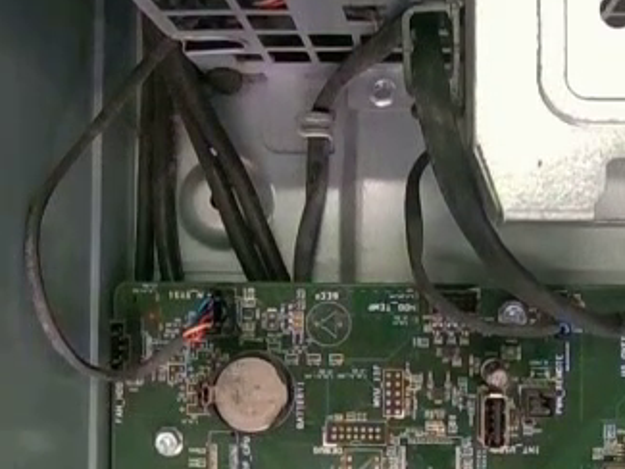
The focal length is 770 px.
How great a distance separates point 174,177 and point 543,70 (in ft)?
0.445

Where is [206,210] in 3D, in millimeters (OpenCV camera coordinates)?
(-31, -7, 233)

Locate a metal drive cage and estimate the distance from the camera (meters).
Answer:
(618, 6), 0.127 meters

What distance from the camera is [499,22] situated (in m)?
0.128

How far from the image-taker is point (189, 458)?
0.213 m

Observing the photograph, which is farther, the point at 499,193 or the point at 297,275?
the point at 297,275

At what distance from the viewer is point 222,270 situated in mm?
233

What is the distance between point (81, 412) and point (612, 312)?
14.1 centimetres

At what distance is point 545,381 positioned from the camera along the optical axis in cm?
20.0

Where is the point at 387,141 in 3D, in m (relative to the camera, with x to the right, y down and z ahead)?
(0.022, -0.027, 0.226)

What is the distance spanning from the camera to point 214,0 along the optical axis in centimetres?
18.1

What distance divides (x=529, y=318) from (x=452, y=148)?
0.269 ft

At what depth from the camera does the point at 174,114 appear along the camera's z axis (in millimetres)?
237

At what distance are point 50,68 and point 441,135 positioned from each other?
0.102 metres

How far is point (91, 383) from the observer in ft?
0.690

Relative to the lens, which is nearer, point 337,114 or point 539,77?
point 539,77

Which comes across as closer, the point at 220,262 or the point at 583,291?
the point at 583,291

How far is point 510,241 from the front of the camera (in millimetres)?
218
